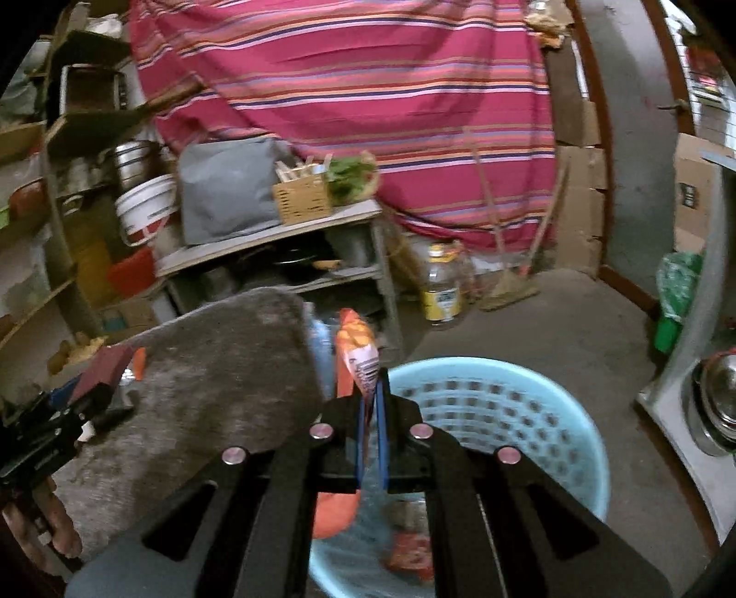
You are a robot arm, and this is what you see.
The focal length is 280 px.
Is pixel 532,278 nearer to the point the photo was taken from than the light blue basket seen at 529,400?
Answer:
No
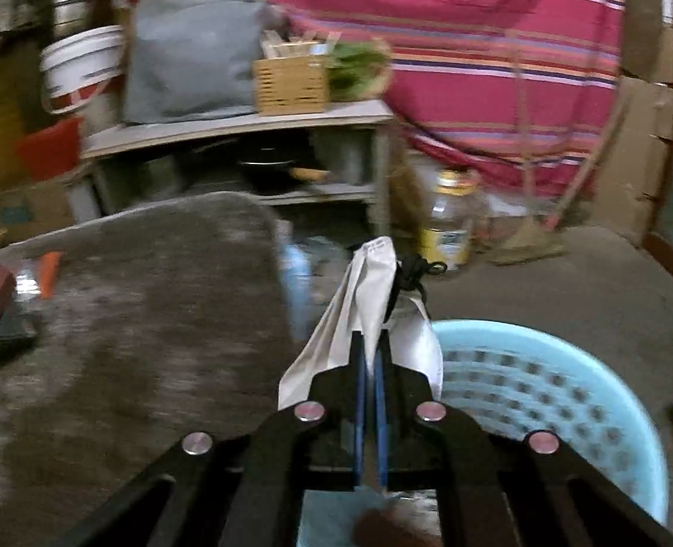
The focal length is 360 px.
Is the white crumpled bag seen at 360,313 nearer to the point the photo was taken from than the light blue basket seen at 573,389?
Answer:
Yes
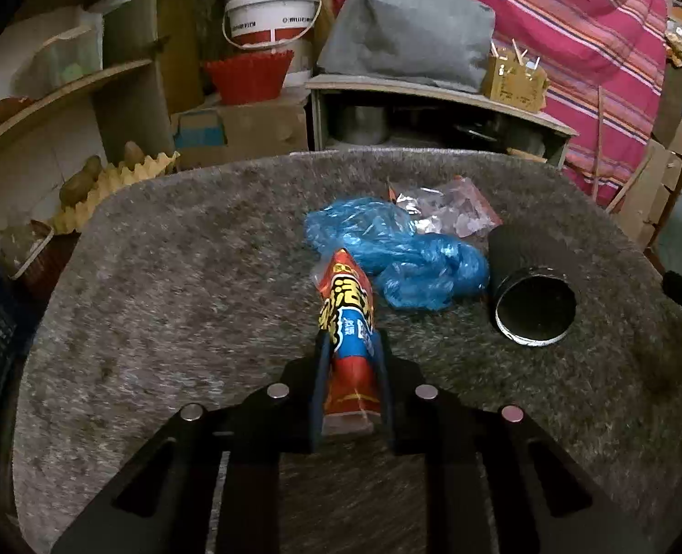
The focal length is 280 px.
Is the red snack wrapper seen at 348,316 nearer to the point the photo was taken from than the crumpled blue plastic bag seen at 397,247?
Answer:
Yes
